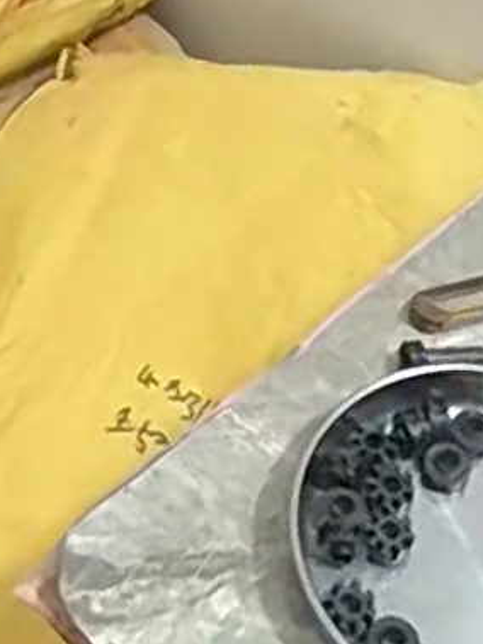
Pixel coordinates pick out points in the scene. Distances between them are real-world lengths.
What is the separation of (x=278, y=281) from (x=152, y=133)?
0.181 meters

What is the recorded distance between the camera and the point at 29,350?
36.89 inches

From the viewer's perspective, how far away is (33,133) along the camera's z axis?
994mm

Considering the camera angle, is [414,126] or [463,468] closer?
[463,468]

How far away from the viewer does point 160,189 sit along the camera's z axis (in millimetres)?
952

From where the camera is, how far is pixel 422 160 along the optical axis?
2.984ft

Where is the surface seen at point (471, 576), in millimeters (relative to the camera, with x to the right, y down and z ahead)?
(90, 98, 429)

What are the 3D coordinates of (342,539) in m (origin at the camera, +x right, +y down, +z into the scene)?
(0.039, 0.082, 0.418)

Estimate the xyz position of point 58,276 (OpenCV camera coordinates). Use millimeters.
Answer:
(-164, -42, 946)

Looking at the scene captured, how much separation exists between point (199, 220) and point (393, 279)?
44.3cm

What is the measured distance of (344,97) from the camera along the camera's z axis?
953mm

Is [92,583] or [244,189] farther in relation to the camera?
[244,189]

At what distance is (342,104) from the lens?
37.27 inches

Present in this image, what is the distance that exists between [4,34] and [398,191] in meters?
0.451

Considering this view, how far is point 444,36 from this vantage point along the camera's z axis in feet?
5.424

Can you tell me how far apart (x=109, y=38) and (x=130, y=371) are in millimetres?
551

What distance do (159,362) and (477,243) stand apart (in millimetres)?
444

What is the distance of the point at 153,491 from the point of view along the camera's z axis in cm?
45.3

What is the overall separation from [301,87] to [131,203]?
0.190 metres

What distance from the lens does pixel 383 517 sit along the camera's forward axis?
0.429 meters

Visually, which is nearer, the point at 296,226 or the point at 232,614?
the point at 232,614
